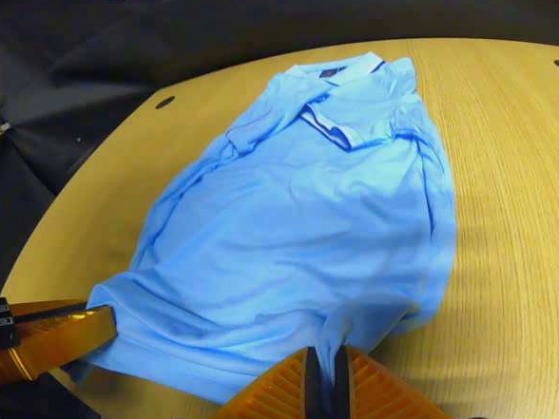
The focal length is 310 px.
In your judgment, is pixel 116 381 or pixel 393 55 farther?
pixel 393 55

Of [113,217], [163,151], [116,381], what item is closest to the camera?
[116,381]

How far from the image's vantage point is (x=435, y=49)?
423 mm

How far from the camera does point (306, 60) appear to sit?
543mm

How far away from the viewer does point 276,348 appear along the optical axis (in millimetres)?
178

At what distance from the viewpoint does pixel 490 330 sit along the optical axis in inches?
5.63

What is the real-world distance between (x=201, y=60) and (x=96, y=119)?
390 mm

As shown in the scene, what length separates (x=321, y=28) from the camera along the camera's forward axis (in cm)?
52.1

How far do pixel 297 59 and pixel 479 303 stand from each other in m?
0.598

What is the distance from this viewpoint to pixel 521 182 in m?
0.199

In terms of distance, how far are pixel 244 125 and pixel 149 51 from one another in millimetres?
506

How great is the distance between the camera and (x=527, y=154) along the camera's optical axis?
0.214 meters

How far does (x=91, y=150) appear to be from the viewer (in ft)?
2.745

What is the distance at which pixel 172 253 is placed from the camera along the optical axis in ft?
0.949

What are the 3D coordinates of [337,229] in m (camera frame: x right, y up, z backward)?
(0.047, -0.018, -0.241)

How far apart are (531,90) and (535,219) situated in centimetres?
25.3

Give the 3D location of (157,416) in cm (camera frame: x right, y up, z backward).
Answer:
(-11.0, -19.0, -18.1)

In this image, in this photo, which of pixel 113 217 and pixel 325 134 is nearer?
pixel 325 134

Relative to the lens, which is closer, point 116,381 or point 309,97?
point 116,381

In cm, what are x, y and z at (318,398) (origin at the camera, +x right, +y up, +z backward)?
(1.2, -8.0, -9.3)

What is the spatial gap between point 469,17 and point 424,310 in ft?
1.980

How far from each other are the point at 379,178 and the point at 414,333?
0.506 ft

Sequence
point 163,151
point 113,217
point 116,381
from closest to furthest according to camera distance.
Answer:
point 116,381 → point 113,217 → point 163,151
